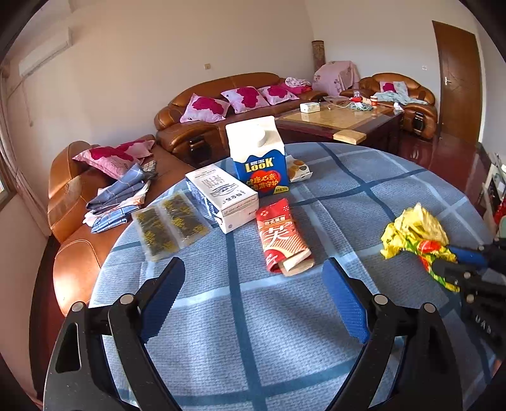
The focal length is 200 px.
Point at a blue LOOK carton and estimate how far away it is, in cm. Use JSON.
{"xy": [259, 158], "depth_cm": 25.3}
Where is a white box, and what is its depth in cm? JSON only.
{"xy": [221, 196], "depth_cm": 23.8}
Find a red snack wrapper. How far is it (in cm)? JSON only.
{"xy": [281, 237], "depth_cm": 19.3}
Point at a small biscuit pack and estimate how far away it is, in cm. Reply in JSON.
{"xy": [299, 169], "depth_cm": 28.9}
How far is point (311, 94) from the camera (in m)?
2.191
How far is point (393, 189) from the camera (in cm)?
23.3
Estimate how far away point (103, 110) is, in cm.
159.6
